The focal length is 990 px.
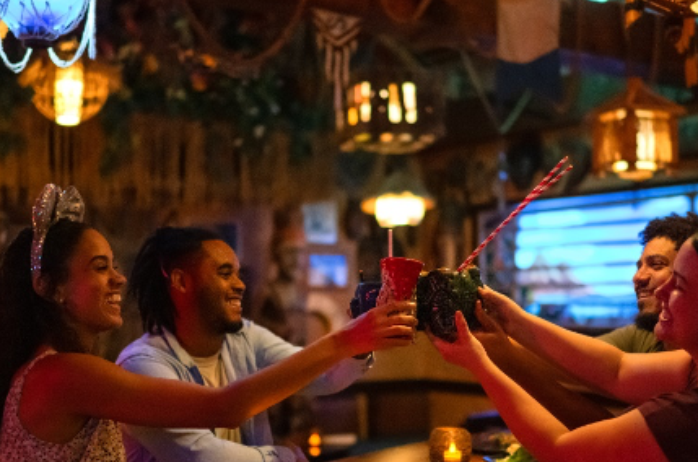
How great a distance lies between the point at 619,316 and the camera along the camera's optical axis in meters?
7.56

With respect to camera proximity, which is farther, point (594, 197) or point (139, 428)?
point (594, 197)

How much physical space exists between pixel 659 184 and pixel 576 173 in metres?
0.88

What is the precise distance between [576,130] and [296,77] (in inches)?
96.8

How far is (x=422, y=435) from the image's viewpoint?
941 cm

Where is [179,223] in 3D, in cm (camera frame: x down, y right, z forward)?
(-6, -147, 864)

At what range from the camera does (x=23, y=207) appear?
7905mm

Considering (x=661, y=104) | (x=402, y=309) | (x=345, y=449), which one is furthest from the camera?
(x=345, y=449)

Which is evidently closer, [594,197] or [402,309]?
[402,309]

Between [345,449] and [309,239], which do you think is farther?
[309,239]

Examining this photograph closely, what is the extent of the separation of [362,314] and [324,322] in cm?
693

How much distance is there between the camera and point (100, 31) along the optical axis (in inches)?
274

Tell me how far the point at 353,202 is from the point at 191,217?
1622mm

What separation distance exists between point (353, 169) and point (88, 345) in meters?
6.88

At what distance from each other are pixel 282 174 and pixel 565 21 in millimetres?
3849

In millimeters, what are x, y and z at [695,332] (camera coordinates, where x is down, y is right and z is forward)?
(223, 759, 2162)

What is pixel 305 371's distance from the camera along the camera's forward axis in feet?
8.00

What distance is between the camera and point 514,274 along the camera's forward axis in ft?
28.1

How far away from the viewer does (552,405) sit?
2.62m

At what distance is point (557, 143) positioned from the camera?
27.0 ft

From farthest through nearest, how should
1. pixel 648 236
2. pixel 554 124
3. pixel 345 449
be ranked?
1. pixel 554 124
2. pixel 345 449
3. pixel 648 236

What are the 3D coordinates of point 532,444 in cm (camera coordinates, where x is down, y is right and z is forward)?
(48, 41, 220)

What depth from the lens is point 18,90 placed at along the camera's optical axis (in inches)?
293
